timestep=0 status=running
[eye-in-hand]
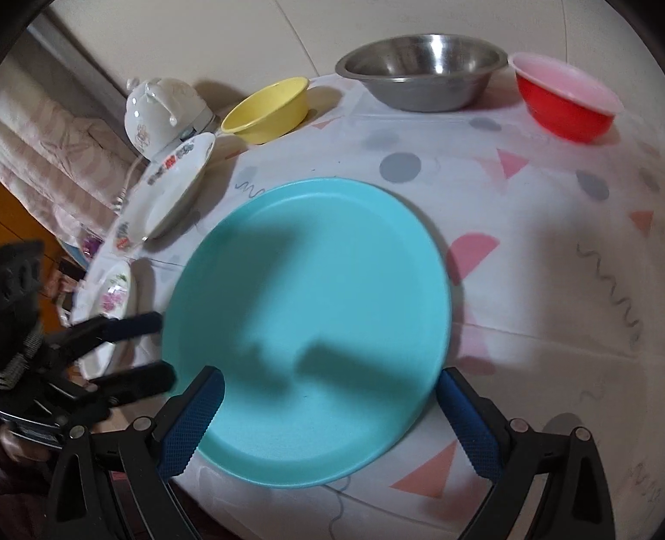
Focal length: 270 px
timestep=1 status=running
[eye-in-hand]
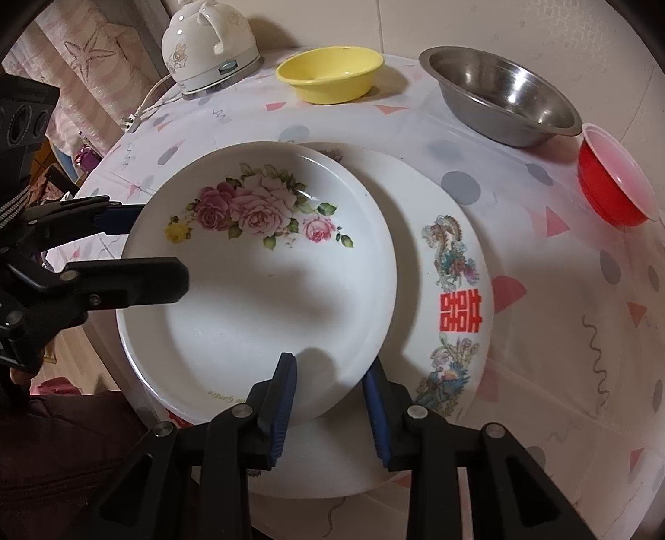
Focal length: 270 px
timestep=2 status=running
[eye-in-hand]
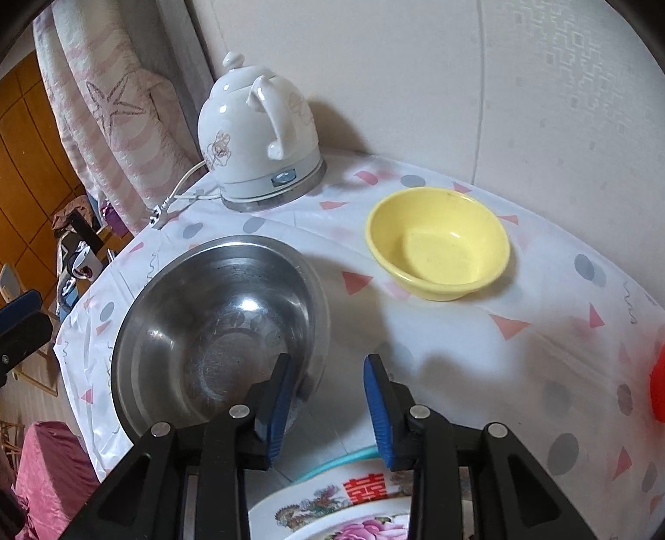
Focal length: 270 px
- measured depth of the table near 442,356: 6.4 inches
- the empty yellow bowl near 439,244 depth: 9.0 inches
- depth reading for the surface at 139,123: 13.1 inches
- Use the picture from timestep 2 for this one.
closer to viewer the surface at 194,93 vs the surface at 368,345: The surface at 368,345
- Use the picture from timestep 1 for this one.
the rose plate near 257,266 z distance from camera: 5.9 inches
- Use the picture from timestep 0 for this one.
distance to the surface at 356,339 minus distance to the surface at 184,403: 2.4 inches
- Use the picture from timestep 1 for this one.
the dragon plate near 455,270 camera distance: 4.8 inches
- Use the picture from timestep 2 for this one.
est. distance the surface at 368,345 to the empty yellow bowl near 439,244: 4.6 inches
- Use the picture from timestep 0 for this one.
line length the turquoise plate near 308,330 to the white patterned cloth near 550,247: 5.9 inches
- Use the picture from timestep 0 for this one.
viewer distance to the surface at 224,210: 9.5 inches
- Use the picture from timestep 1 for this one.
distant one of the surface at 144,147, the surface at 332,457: The surface at 144,147
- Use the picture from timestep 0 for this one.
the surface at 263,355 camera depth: 5.8 inches
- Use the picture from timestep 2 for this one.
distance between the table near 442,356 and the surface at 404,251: 4.0 inches
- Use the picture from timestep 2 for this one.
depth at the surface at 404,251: 9.0 inches
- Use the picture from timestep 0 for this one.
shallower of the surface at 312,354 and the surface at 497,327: The surface at 497,327
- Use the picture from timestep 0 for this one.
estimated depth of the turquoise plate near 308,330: 5.7 inches
